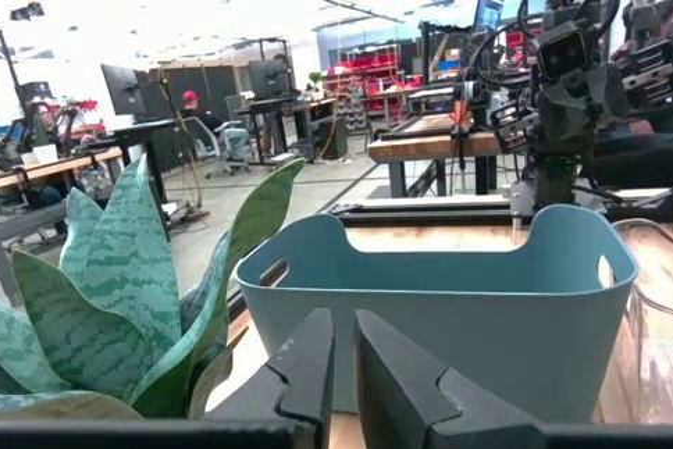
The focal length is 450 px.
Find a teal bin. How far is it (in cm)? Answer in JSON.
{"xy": [513, 312], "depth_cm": 26.2}
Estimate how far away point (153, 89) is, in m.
4.780
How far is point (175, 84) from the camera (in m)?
5.085
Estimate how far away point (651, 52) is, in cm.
46.7
